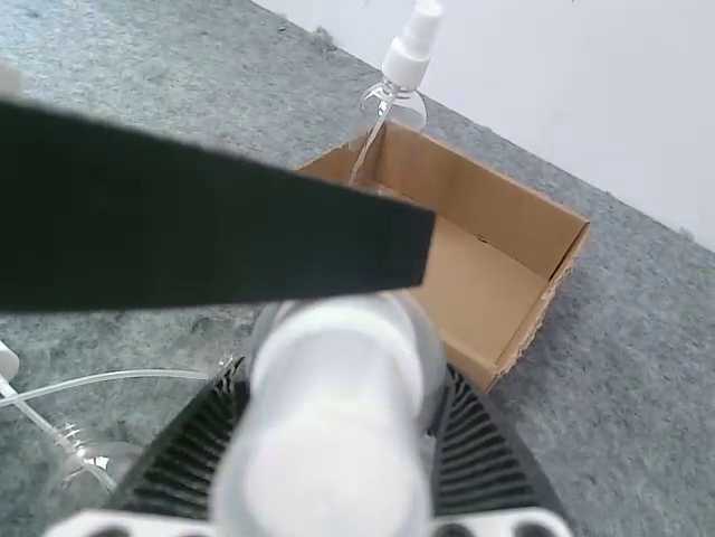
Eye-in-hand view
Judge whether the spot at pixel (200, 367) lies more than 5.4 inches away from the camera.
A. No
B. Yes
B
Could you estimate how far the spot at pixel (441, 243) is from the camera?
A. 22 inches
B. 6 inches
C. 9 inches
D. 14 inches
D
I want to know how far the spot at pixel (540, 258) is from the camera.
A. 14 inches
B. 8 inches
A
So how far is the spot at pixel (456, 128) from the spot at pixel (540, 258)?
A. 2 inches
B. 4 inches
C. 7 inches
D. 1 inch
C
